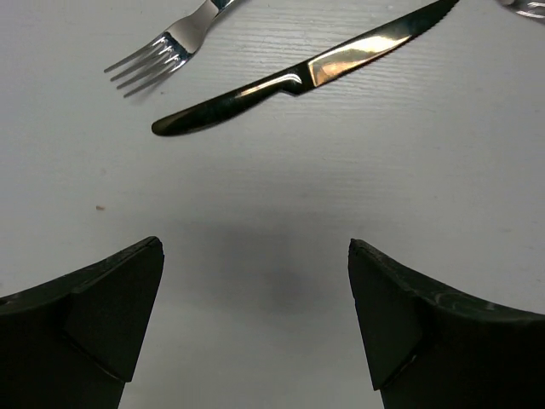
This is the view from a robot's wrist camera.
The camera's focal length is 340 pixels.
- distance from camera to the spot at pixel [38, 158]: 25 centimeters.
- the spot at pixel [203, 26] depth from viewpoint: 22 centimeters.
- true distance the spot at pixel [38, 158] to the spot at pixel [306, 247]: 22 centimeters.
- camera-to-spot at pixel [301, 301] distance: 27 centimeters.
- the spot at pixel [200, 154] depth: 24 centimeters.
- the spot at pixel [306, 247] camera distance: 25 centimeters.
- camera-to-spot at pixel [199, 44] distance: 22 centimeters.
- the spot at pixel [19, 118] z distance from camera: 25 centimeters.
